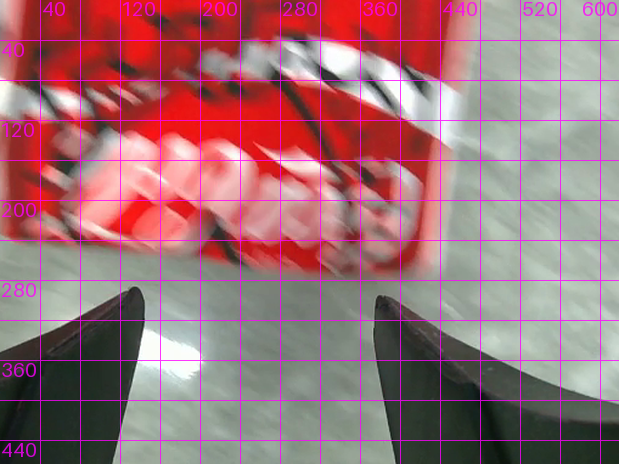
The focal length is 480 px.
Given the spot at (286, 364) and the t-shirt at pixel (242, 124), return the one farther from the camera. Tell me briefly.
It's the spot at (286, 364).

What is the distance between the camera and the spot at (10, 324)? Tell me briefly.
30.8 centimetres.

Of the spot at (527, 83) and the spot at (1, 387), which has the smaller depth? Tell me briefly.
It looks like the spot at (1, 387) is nearer.

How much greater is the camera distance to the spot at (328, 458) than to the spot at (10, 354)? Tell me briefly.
The gap is 25.8 centimetres.

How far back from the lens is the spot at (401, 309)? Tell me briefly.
It's about 13.1 centimetres away.

